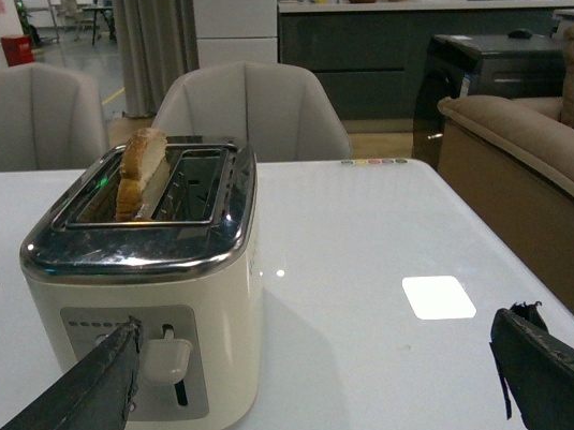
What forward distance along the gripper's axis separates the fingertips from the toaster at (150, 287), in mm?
Approximately 123 mm.
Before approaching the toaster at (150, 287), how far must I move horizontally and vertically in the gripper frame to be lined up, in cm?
Left by 7.4 cm; down by 8.6 cm.
